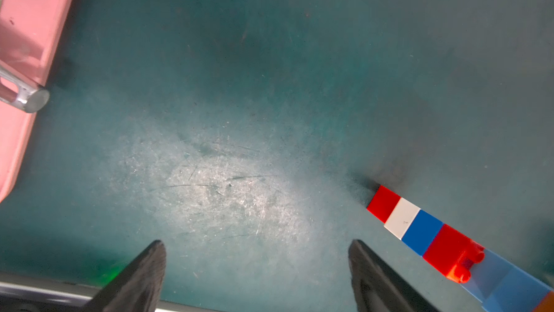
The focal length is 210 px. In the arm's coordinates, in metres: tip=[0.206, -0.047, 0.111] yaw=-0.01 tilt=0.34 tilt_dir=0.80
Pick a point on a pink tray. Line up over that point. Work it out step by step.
Pink tray: at (11, 138)
Where the gripper would land: (230, 172)
Gap right in the image ≈ -0.149 m
Gap up in the image ≈ 0.040 m
Image right, in the arm's axes = (cos(yaw), sin(yaw)) = (cos(-0.01), sin(-0.01)) = (1.000, -0.010)
Image up, in the arm's axes = (-sin(yaw), cos(yaw)) = (0.010, 1.000)
Move = gap right * image right + gap up * image up = -0.149 * (1.000, -0.010) + 0.040 * (0.010, 1.000) = (-0.149, 0.041) m
Goal = tip + move = (0.206, -0.047) + (-0.149, 0.041) = (0.057, -0.006) m
Distance to move = sqrt((-0.149)^2 + 0.041^2) = 0.155 m
Lined up to begin with (within 0.02 m)? 0.155 >= 0.02, so no
